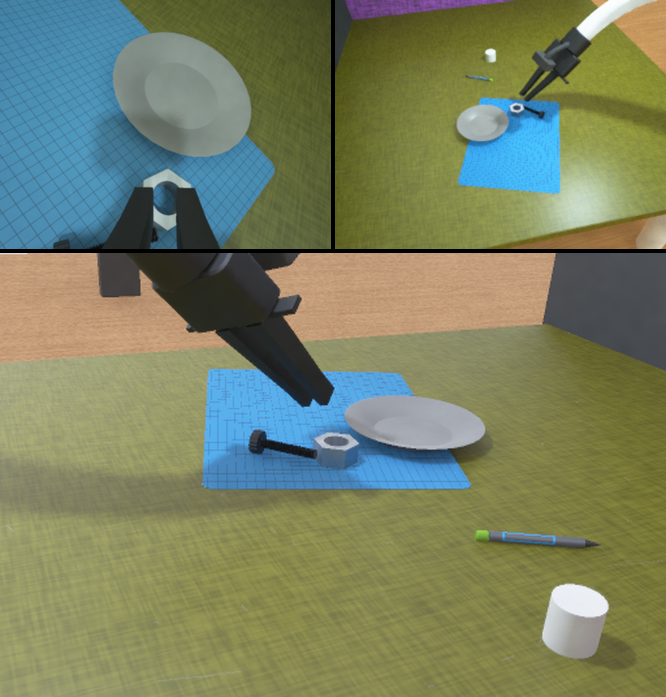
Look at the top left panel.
Tell me if the nut near (170, 185) is nearer to the camera than 10 centimetres.

No.

Depth-wise, which is further back, pixel (114, 40) or pixel (107, 235)? Tell me briefly.

Looks like pixel (114, 40).

Say which is nearer to the lens: pixel (30, 167) or pixel (191, 122). Tell me briefly.

Closer: pixel (30, 167)

Could you estimate how far the plate near (181, 94) is from the camera? In cm, please. Tell me briefly.

About 23.9 centimetres from the camera.

